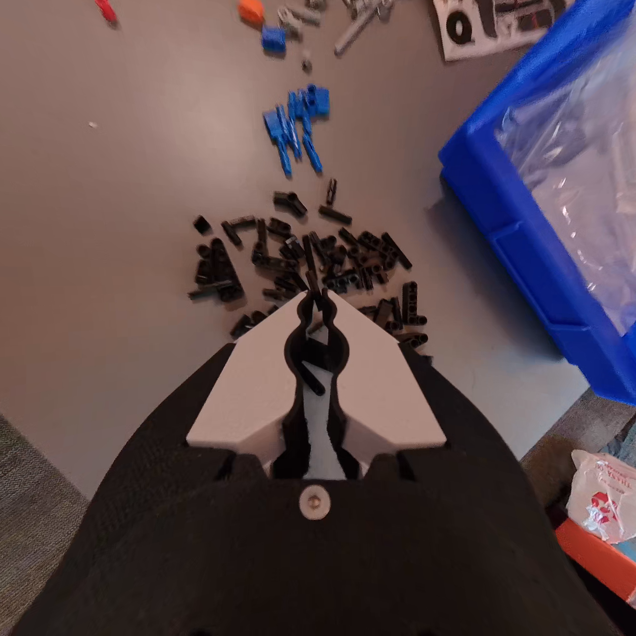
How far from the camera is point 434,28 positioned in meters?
0.20

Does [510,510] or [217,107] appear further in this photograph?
[217,107]

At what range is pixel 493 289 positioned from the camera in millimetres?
208

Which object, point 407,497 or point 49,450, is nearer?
point 407,497

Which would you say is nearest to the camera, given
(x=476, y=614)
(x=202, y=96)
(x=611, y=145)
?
(x=476, y=614)

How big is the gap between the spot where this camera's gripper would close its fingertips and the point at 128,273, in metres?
0.12

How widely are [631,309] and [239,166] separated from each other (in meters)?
0.25

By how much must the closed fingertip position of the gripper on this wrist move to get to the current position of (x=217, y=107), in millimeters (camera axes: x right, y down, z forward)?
(-66, -122, 21)

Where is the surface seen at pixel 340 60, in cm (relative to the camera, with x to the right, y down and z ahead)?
(1.6, -18.0, 18.7)

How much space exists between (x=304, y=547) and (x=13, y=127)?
25.3 cm

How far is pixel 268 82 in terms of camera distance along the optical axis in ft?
0.59

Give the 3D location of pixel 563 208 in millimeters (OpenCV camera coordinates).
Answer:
(147, -65, 160)

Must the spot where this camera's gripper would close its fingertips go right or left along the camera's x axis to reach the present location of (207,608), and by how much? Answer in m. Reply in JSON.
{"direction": "left", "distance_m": 0.016}

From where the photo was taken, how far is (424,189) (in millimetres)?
198

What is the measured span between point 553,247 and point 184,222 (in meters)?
0.22

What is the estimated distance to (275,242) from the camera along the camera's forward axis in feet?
0.59

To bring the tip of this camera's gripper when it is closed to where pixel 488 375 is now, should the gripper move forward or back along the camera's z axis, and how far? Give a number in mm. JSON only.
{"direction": "forward", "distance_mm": 55}

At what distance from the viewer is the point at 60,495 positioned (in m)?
0.82

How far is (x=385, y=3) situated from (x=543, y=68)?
0.12 meters

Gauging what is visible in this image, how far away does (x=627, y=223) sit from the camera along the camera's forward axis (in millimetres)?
146

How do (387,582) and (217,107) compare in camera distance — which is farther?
(217,107)

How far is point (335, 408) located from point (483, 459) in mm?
36

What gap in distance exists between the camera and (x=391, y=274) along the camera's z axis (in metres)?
0.19

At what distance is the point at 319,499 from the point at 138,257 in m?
0.18

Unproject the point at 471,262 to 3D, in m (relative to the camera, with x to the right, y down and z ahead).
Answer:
(0.117, -0.043, 0.204)

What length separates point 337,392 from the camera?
0.250 ft

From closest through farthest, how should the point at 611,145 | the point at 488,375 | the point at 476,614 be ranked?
the point at 476,614 → the point at 611,145 → the point at 488,375
